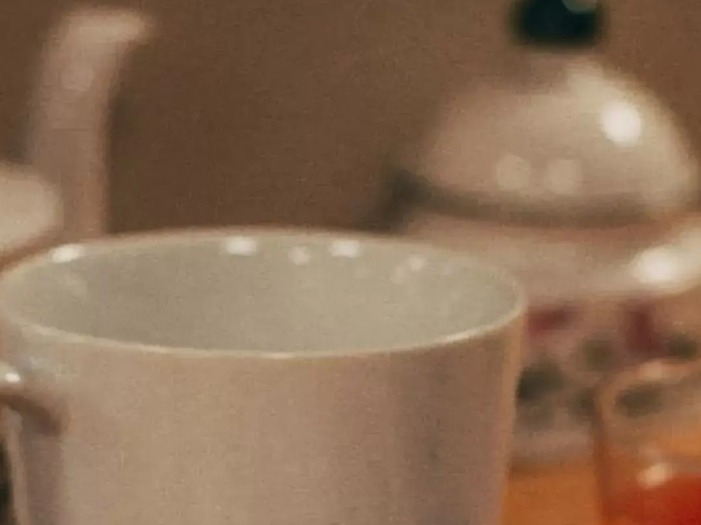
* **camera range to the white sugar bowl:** 87.4cm
